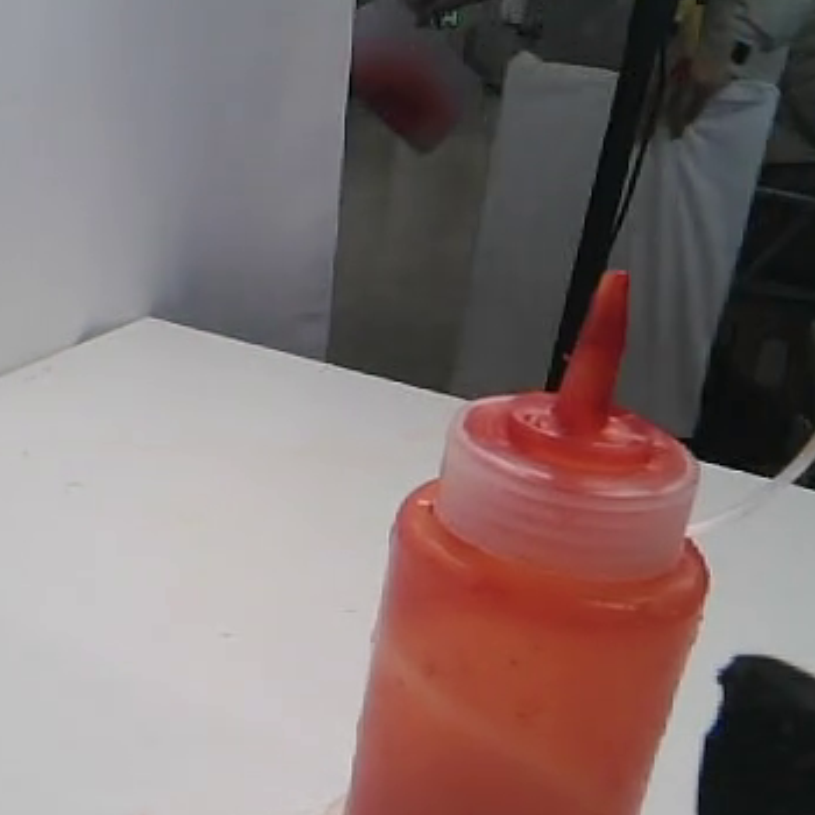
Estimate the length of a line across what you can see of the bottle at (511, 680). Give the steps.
True span ≈ 6.9 cm
Edge pixels: (370, 656), (671, 708)
Span in pixels = √((671 − 370)² + (708 − 656)²) = 305 px
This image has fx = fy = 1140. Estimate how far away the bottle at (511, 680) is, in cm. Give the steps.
Depth = focal length × true span ÷ span in pixels = 1140 × 6.9 ÷ 305 = 25.8 cm
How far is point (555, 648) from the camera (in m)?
0.24
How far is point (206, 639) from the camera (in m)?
0.49
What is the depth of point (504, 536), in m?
0.24
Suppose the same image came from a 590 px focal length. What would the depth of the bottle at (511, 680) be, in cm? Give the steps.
Depth = focal length × true span ÷ span in pixels = 590 × 6.9 ÷ 305 = 13.3 cm
